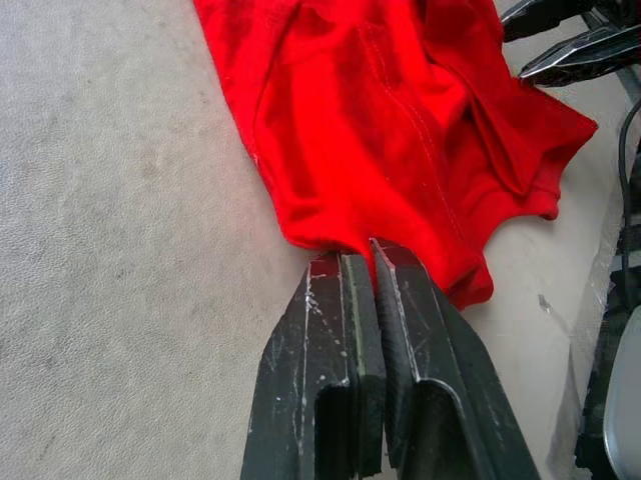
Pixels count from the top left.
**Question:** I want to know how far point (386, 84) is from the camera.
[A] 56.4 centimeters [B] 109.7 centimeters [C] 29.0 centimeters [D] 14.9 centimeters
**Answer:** [D] 14.9 centimeters

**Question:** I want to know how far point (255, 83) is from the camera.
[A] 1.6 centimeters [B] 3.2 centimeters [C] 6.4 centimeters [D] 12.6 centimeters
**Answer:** [D] 12.6 centimeters

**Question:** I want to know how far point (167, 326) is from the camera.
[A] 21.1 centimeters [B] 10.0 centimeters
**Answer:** [B] 10.0 centimeters

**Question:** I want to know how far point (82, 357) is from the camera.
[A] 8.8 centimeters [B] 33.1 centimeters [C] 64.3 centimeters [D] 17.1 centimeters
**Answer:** [A] 8.8 centimeters

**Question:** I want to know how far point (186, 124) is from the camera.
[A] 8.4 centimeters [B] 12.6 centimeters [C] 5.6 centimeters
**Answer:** [B] 12.6 centimeters

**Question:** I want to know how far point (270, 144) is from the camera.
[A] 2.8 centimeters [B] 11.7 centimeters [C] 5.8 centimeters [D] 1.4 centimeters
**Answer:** [B] 11.7 centimeters

